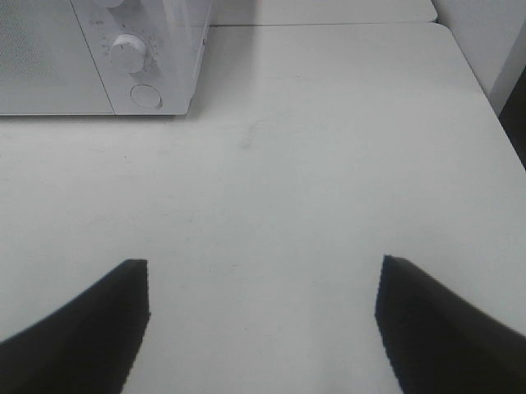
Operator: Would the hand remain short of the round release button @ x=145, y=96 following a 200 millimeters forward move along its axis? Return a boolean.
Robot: true
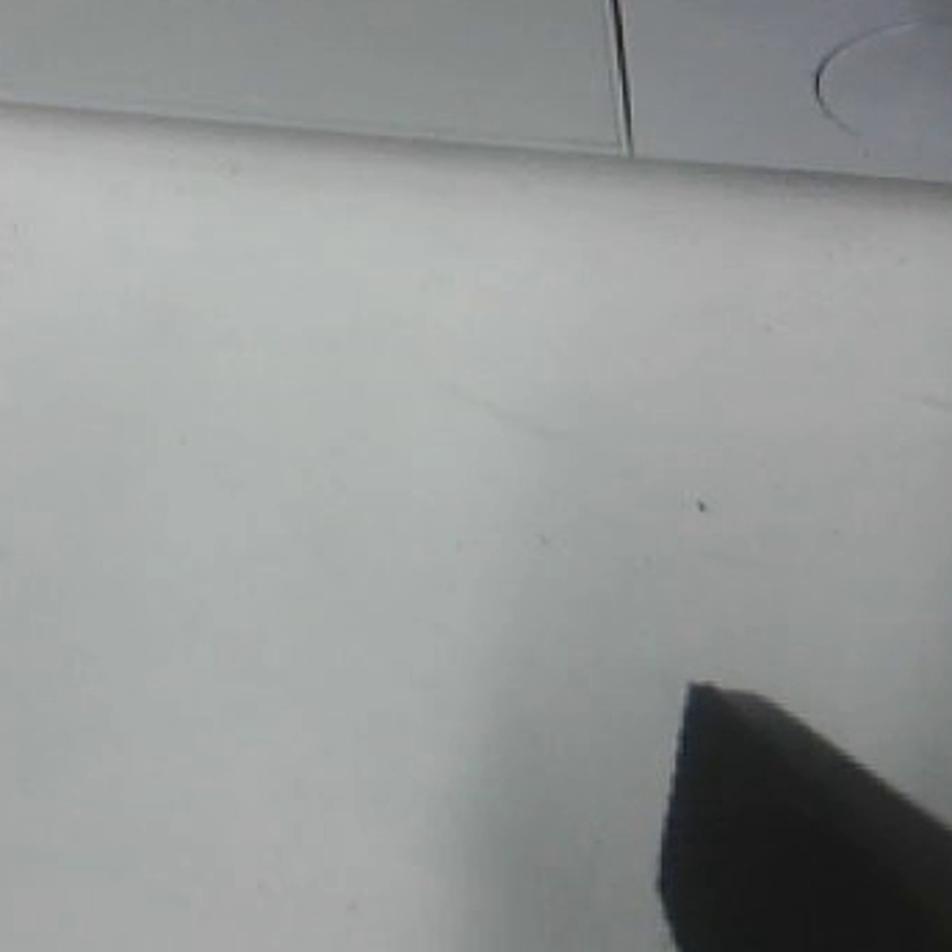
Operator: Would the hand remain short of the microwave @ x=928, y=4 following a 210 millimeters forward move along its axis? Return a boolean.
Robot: false
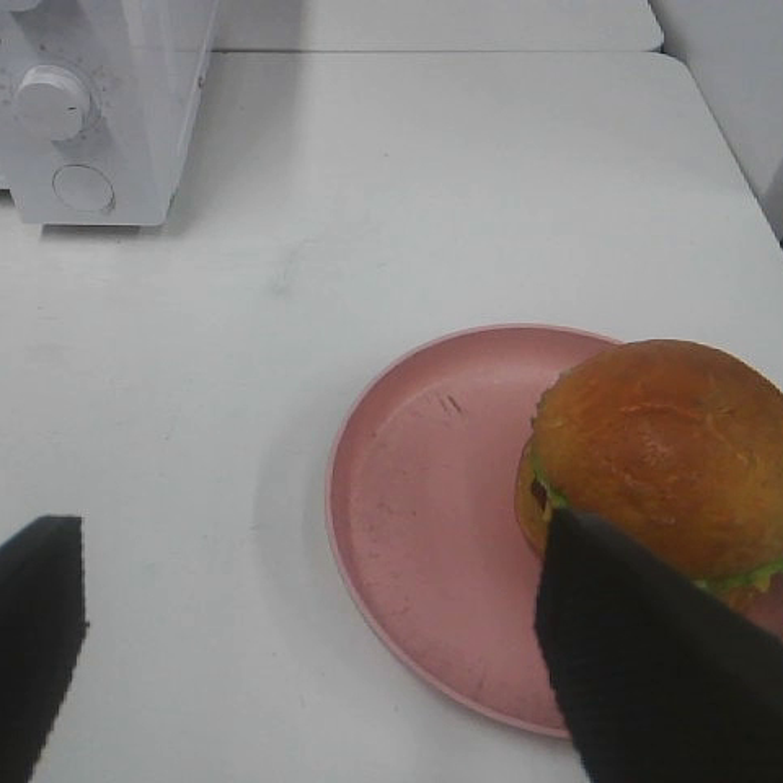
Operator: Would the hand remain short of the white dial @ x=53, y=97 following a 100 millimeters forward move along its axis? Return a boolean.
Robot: true
